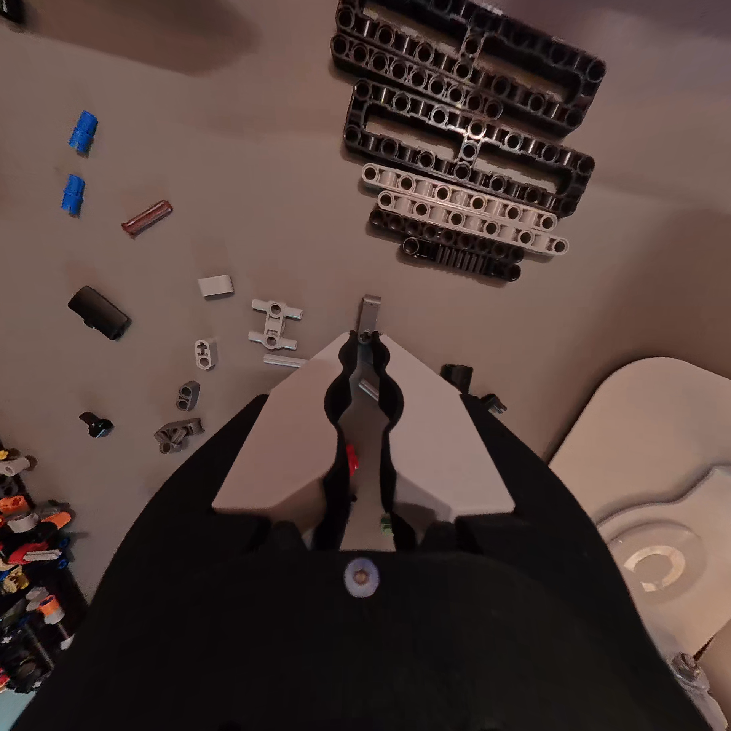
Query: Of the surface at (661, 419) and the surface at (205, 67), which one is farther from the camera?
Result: surface at (661, 419)
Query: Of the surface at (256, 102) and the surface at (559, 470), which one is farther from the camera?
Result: surface at (559, 470)
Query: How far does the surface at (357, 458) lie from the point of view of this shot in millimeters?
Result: 179
